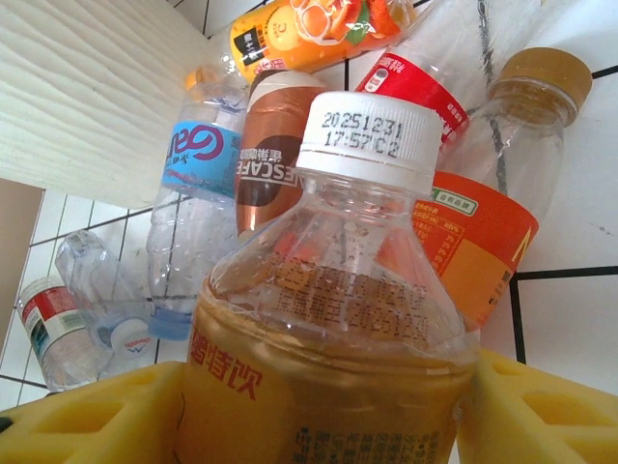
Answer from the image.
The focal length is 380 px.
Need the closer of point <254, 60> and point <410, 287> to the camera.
point <410, 287>

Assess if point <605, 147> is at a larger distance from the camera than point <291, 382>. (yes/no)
yes

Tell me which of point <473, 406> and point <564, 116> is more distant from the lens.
point <564, 116>

